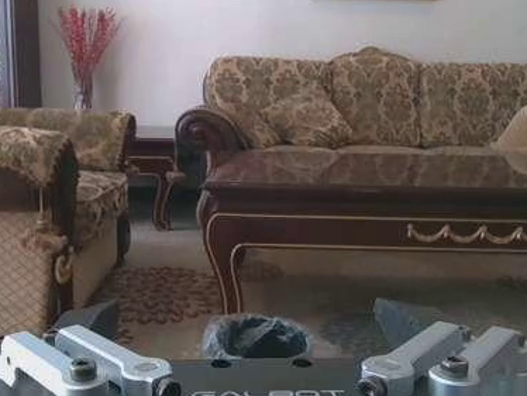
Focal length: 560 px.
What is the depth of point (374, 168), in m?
1.956
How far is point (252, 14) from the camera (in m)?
3.531
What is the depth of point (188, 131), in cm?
276.7
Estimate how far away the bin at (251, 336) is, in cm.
123.5
